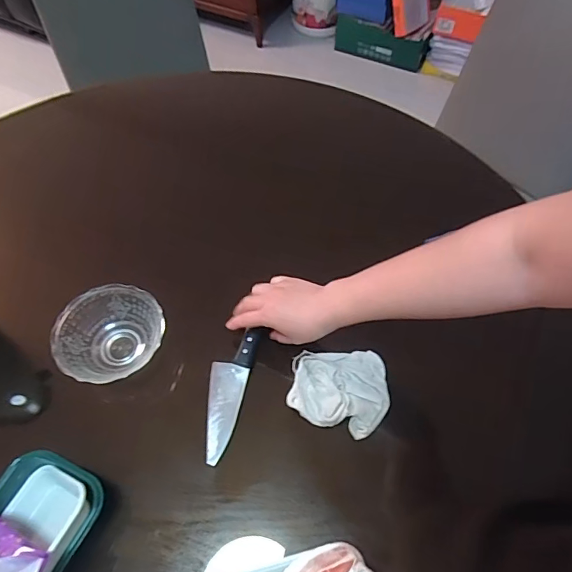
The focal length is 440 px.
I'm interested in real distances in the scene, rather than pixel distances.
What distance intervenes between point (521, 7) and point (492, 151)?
314mm

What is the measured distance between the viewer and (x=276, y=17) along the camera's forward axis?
2.435m

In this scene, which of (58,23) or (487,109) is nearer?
(487,109)

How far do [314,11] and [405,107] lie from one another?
0.673 meters

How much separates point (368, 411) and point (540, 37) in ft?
3.032

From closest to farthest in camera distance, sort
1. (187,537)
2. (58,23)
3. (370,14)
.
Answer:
(187,537) < (58,23) < (370,14)

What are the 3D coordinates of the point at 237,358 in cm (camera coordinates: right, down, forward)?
(-6.3, 9.6, 57.4)

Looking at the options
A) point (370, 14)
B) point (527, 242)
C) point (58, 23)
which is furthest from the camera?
point (370, 14)

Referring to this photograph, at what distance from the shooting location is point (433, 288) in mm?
394

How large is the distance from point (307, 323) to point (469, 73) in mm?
863

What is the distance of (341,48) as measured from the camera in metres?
2.410

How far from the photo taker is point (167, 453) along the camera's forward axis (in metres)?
0.524

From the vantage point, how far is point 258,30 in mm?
2440

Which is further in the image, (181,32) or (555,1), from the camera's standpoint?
(181,32)

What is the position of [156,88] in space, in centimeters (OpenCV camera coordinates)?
(-25.2, -38.0, 88.9)

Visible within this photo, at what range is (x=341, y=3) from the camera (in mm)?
2175

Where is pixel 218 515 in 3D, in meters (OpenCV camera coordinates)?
(-0.075, 0.258, 0.479)

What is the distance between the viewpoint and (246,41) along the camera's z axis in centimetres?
253.4

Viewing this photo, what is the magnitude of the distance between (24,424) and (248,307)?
1.801 feet

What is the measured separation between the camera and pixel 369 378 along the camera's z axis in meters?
0.550

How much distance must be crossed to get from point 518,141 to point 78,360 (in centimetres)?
112.6

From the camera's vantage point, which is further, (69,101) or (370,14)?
(370,14)

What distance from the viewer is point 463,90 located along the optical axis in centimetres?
109.0
